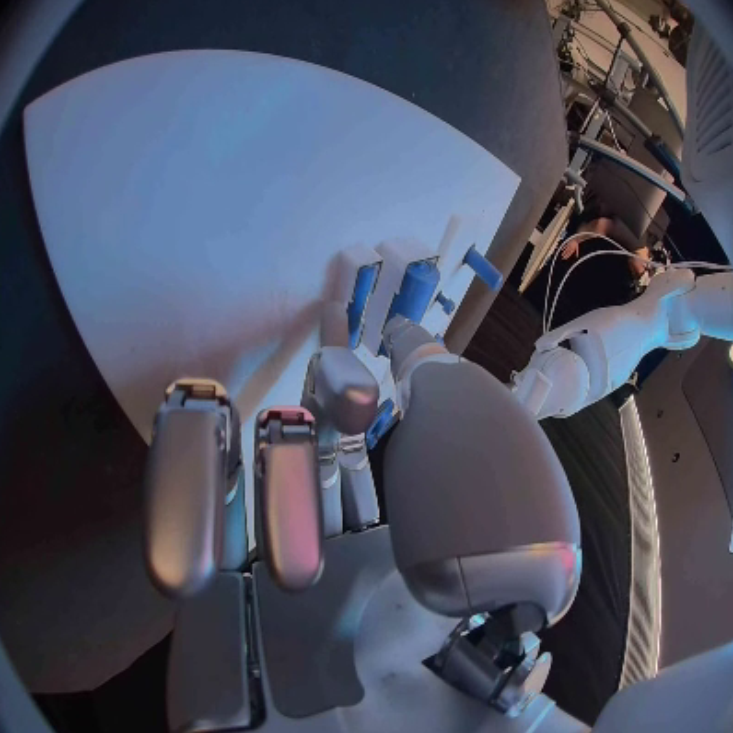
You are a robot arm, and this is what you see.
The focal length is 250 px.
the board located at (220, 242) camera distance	7.5 cm
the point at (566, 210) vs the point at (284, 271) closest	The point at (284, 271)
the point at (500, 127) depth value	15.7 cm
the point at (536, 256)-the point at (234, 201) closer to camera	The point at (234, 201)
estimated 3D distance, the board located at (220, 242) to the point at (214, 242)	0.2 cm
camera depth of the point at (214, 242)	7.4 cm
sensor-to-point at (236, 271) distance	8.7 cm
